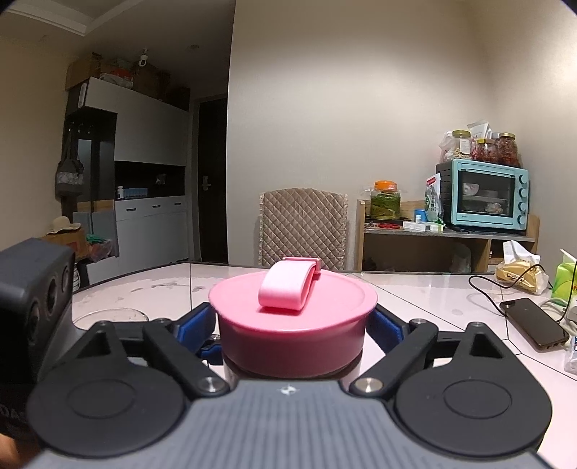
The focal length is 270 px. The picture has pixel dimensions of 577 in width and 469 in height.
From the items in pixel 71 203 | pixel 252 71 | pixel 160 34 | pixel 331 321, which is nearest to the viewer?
pixel 331 321

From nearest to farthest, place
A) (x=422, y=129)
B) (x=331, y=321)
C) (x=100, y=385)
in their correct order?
1. (x=100, y=385)
2. (x=331, y=321)
3. (x=422, y=129)

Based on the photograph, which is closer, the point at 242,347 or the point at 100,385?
the point at 100,385

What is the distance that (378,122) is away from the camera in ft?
4.20

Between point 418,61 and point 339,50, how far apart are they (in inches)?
18.17

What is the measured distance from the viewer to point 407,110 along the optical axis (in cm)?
122.8

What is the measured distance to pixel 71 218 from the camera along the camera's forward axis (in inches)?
73.05

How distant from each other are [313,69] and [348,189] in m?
0.72

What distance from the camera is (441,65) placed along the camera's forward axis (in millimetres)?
1117

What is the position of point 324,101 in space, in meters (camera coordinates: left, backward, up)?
(-0.185, -1.320, 0.774)

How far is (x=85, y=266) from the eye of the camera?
169.1 centimetres

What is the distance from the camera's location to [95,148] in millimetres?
1936

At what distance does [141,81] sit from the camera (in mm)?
2021

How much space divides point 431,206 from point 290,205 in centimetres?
69.2

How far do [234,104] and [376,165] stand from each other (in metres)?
0.89

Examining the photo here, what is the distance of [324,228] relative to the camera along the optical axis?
1306 millimetres

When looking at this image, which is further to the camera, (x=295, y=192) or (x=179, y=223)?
(x=179, y=223)

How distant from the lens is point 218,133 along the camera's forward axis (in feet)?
9.95

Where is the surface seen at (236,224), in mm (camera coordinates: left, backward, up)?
(315, -1555, 112)

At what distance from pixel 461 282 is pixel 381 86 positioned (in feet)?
3.85

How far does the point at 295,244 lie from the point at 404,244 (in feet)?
1.81

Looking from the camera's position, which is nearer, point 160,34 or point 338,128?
point 338,128

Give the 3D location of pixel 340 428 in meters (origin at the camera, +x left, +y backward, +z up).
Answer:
(-0.009, -0.041, -0.034)
